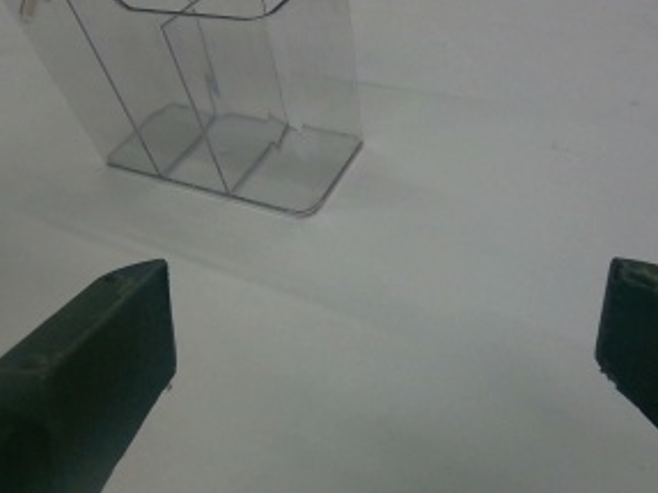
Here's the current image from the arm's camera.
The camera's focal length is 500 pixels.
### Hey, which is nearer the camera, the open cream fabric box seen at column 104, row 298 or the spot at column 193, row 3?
not in the image

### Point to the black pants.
black pants not visible

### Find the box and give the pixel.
column 232, row 95

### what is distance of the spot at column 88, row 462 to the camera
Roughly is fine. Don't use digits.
three inches

